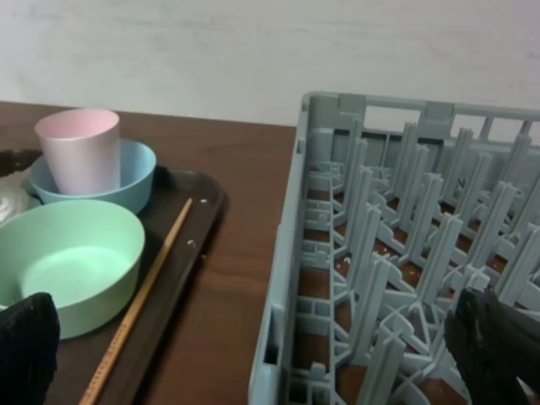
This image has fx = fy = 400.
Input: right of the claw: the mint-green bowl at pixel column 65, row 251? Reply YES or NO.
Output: NO
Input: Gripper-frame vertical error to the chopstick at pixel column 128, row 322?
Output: It's 13.9 centimetres down in the gripper's frame.
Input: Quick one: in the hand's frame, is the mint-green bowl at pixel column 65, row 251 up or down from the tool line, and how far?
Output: Go 12.5 centimetres down.
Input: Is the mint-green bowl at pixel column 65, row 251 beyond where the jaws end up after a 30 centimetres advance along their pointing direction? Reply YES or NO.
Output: NO
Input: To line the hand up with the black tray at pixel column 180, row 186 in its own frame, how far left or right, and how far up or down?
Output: It's 7.6 centimetres left and 12.2 centimetres down.
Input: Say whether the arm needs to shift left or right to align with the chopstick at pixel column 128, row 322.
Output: Should be left.
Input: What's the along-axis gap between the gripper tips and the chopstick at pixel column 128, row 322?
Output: Close to 14.5 centimetres.
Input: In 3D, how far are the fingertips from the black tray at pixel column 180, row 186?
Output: I'd put it at 36.1 centimetres.
